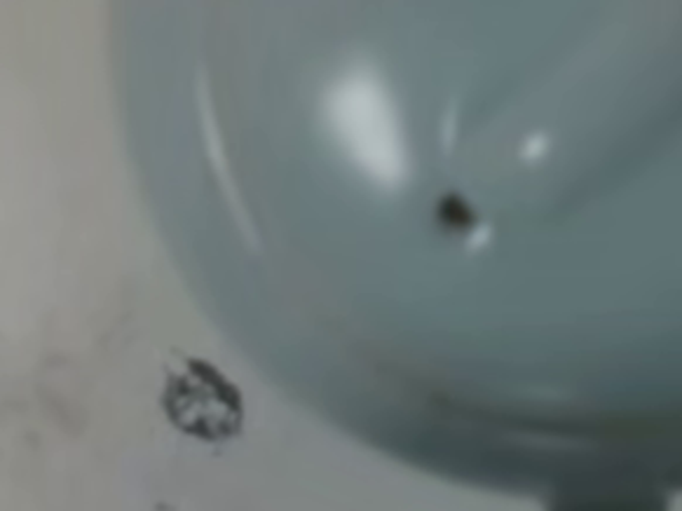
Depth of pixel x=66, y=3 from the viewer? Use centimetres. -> 17.3 centimetres
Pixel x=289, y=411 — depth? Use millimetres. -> 179 millimetres
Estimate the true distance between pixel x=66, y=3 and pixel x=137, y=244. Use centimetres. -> 3.0 centimetres
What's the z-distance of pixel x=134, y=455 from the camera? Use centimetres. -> 18.2 centimetres
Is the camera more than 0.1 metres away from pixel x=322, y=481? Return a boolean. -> true
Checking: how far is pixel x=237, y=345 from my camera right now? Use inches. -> 6.9 inches
